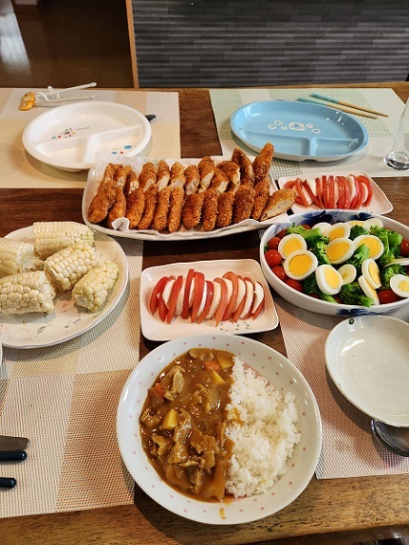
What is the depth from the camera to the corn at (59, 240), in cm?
49.3
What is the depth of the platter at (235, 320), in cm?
46.5
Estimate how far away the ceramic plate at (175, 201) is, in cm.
58.1
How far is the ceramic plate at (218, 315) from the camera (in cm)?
46.5
